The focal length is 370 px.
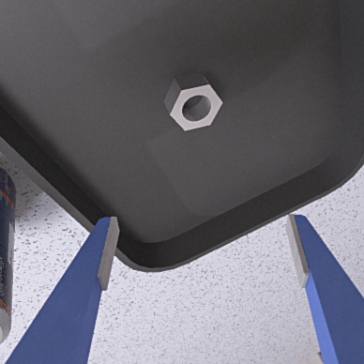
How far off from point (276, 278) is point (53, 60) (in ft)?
1.33

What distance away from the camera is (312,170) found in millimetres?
353

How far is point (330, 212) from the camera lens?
1.395 feet

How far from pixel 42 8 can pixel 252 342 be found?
610mm

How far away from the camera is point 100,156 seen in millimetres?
272

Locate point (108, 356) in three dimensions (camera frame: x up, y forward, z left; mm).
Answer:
(-236, 510, 99)

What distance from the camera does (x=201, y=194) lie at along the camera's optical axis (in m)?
0.33

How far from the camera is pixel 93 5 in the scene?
7.93 inches

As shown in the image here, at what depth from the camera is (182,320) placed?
50.3 centimetres

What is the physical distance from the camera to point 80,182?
28.4cm

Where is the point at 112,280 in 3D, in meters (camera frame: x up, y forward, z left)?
(-0.103, 0.391, 0.073)

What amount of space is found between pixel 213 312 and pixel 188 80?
36.9 centimetres

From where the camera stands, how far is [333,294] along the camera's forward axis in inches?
4.03

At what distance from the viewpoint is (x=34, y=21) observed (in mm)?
199

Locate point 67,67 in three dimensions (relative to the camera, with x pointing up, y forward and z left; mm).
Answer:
(68, 221, 67)
